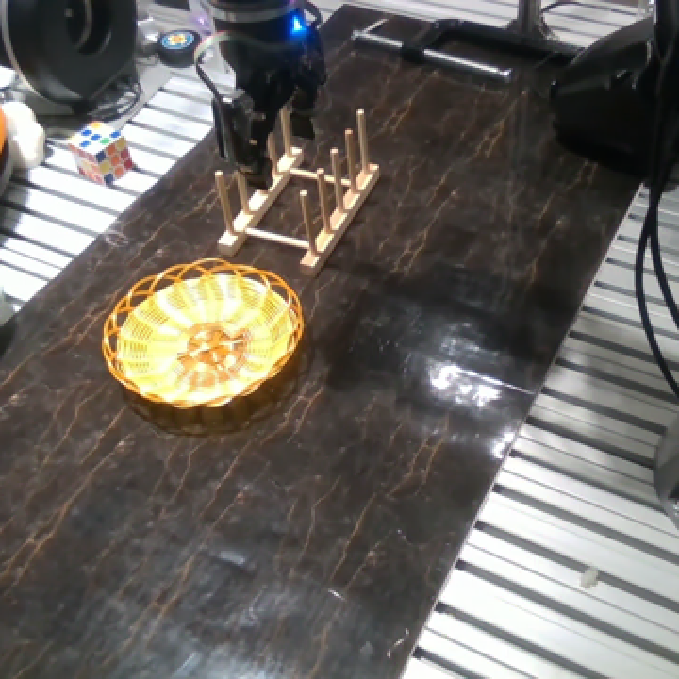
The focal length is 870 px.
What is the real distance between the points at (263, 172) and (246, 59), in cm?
10.6
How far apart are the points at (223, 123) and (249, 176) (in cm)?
6.4
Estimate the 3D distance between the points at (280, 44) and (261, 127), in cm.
7.8
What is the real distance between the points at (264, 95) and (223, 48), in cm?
5.1
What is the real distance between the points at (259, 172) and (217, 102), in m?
0.08
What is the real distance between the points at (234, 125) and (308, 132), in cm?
14.0
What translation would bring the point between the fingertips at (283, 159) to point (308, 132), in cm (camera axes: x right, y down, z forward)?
2.1, -3.1, 2.3
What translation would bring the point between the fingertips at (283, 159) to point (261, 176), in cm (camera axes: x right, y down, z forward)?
-1.5, 2.4, -4.4
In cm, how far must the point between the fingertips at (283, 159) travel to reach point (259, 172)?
5.3
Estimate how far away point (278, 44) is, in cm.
70.2
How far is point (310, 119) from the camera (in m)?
0.84
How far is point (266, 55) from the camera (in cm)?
70.6
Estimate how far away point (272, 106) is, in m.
0.75
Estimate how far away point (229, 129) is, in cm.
72.7
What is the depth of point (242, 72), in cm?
72.1
